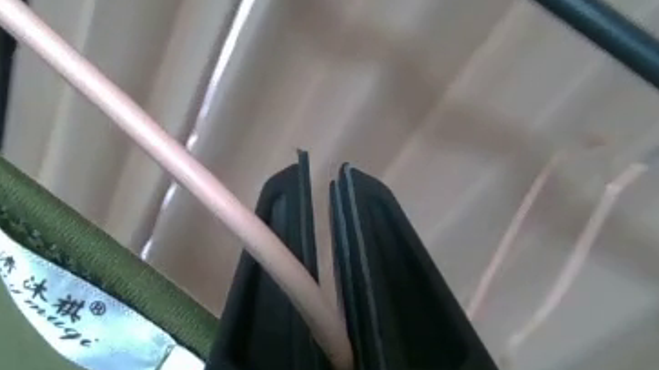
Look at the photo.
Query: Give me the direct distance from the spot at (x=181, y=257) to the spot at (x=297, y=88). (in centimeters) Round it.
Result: 44
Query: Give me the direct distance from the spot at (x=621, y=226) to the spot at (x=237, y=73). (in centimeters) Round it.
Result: 50
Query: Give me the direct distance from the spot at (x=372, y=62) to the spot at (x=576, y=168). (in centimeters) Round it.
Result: 26
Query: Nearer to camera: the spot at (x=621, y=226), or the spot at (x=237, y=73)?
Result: spot at (x=621, y=226)
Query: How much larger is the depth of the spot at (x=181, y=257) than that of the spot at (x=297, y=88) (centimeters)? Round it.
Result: 28
